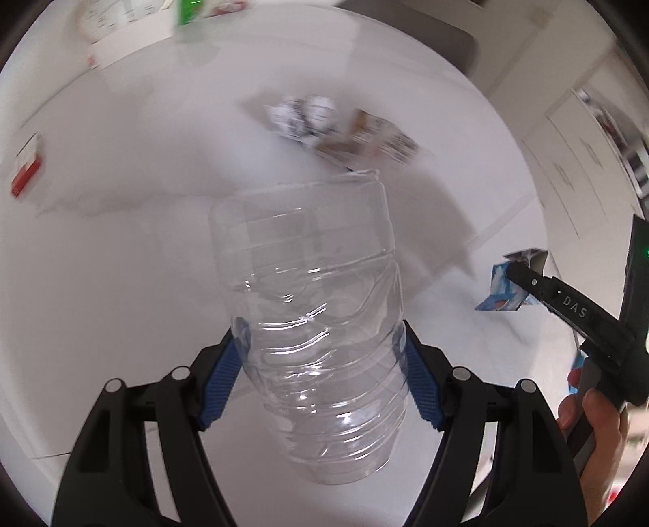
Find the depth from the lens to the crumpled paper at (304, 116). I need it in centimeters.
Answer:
It's about 21.9cm away.
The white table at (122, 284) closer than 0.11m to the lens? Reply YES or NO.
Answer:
NO
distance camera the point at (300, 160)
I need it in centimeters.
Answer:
That's 24.2cm.
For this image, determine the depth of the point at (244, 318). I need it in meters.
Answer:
The depth is 0.123m.
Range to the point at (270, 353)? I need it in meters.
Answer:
It's 0.124m away.
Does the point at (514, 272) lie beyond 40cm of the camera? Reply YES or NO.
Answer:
NO
